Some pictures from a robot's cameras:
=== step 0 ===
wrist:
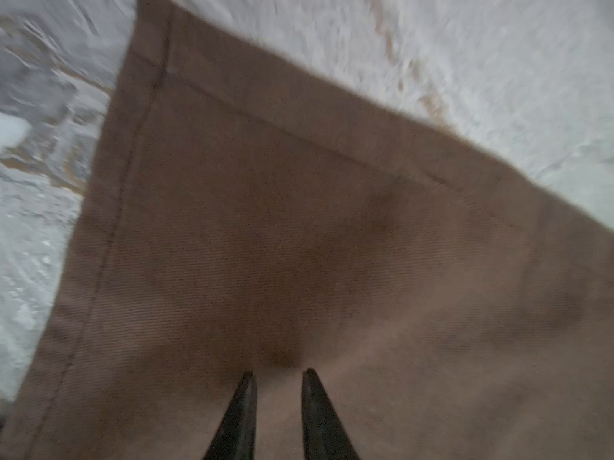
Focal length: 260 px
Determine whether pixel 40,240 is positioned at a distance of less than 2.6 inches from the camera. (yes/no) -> No
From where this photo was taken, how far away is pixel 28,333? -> Along the camera's viewing axis, pixel 28,333 is 3.9 inches out.
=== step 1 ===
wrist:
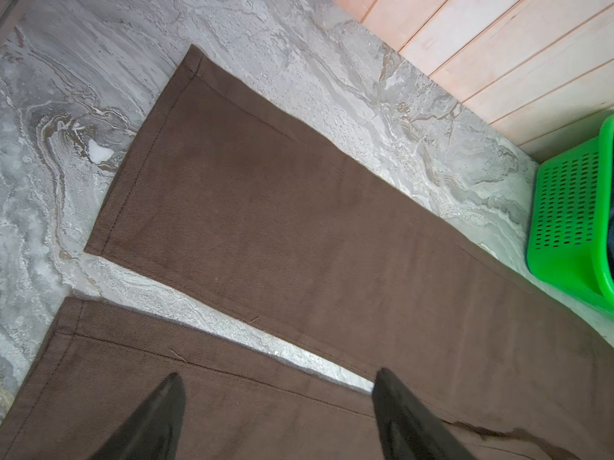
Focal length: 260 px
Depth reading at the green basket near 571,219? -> The scene depth at the green basket near 571,219 is 16.1 inches.
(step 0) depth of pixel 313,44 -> Looking through the camera, pixel 313,44 is about 4.7 inches away.
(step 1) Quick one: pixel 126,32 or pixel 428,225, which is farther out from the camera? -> Depth comparison of pixel 428,225 and pixel 126,32: the farther is pixel 428,225.
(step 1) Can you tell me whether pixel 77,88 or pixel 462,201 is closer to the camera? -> When pixel 77,88 and pixel 462,201 are compared by distance to the camera, the closer is pixel 77,88.
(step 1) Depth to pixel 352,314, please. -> Judging by eye, pixel 352,314 is 12.2 inches from the camera.
